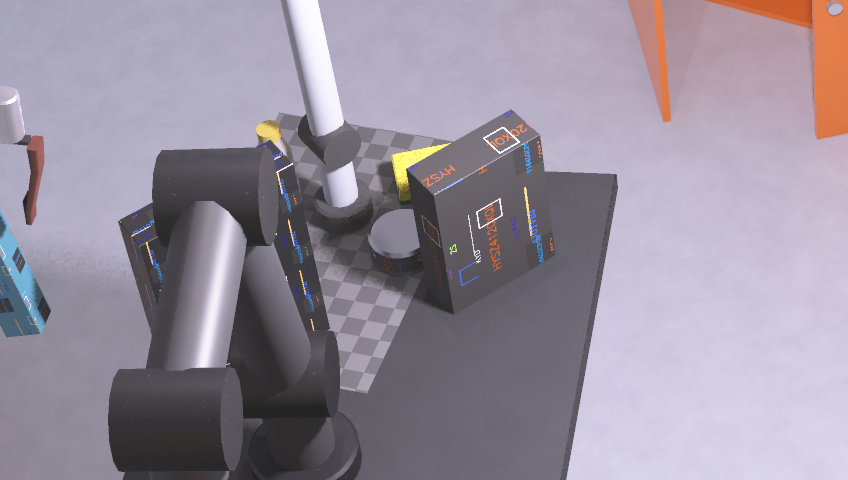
The distance between the camera and the can @ [395, 242] comes out to 326 centimeters.
The surface at [351, 108] lies at roughly 484 centimeters from the camera.
The distance of the can @ [395, 242] from the box @ [482, 211] is about 17 centimeters.
